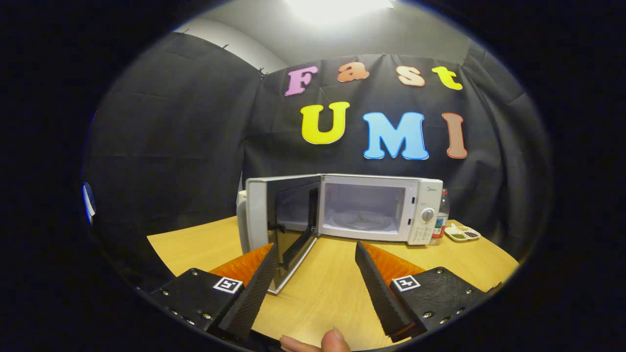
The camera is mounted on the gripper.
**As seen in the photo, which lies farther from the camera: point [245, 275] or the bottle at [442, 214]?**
It would be the bottle at [442, 214].

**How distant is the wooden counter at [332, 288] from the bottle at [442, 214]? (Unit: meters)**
Somewhere around 0.405 m.

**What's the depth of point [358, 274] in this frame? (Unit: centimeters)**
30.3 cm or so.

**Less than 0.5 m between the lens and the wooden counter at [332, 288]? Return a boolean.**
True

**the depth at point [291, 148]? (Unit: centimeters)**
Roughly 94.2 cm.

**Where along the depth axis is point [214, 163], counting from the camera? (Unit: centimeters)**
Maybe 83.9 cm.

